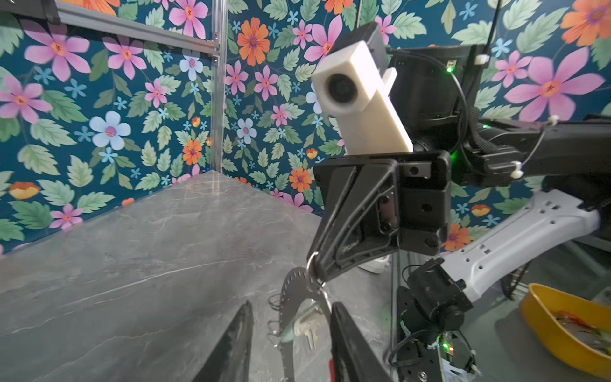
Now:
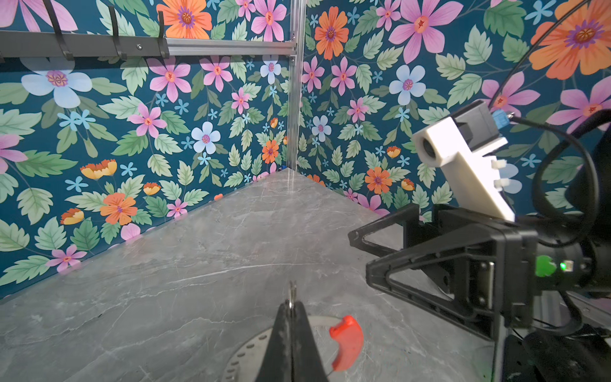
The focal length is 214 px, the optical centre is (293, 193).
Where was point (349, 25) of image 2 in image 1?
[270, 37]
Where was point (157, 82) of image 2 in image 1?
[36, 52]
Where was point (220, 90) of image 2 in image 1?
[130, 77]
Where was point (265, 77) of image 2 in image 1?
[186, 73]
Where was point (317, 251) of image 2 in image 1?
[250, 246]
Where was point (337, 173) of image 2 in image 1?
[263, 174]
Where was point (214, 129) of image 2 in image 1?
[122, 121]
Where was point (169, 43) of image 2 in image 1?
[59, 7]
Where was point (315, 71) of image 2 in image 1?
[239, 74]
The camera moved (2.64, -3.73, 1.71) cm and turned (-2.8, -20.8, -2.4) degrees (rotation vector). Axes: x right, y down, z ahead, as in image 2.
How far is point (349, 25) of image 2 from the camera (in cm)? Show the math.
Same point in image 1: (270, 37)
Lens distortion: small, but non-square pixels can throw off triangulation
Depth ~ 59.5 cm
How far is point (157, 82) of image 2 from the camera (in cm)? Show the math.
Same point in image 1: (36, 52)
Lens distortion: small, but non-square pixels can throw off triangulation
Depth ~ 49.1 cm
